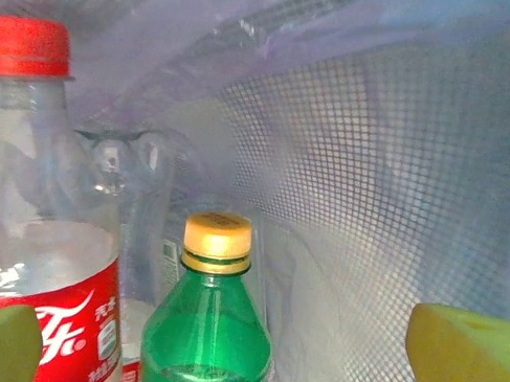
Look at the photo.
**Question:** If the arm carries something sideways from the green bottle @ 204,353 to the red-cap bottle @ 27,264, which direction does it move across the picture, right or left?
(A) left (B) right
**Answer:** A

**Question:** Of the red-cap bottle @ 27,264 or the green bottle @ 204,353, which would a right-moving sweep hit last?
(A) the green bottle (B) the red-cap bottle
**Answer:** A

